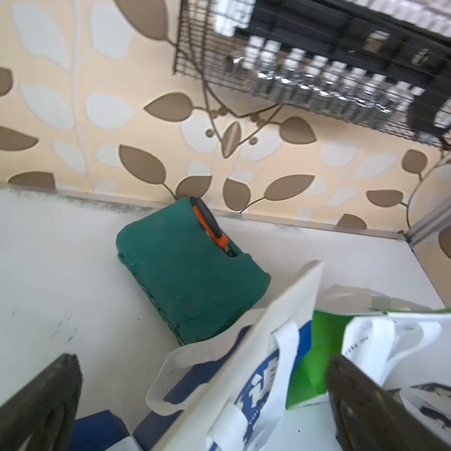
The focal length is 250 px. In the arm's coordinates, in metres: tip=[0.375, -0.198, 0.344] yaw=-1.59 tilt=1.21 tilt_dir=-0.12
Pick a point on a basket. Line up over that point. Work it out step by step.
Basket: at (351, 77)
Going straight down, the gripper lands at: (141, 437)
Offset right in the image ≈ 0.148 m
Offset up in the image ≈ 0.253 m
Image right, in the arm's axes = (cos(yaw), sin(yaw)) = (cos(-1.59), sin(-1.59)) = (-0.019, -1.000)
Image up, in the arm's axes = (-sin(yaw), cos(yaw)) = (1.000, -0.019)
Move = offset right · image right + offset up · image up = 0.148 · (-0.019, -1.000) + 0.253 · (1.000, -0.019) = (0.250, -0.153) m
Goal = tip + move = (0.375, -0.198) + (0.250, -0.153) = (0.625, -0.351) m
Length of the move = √(0.250² + (-0.153)²) = 0.293 m
Lined up already (within 0.02 m)? 0.293 ≥ 0.02, so no
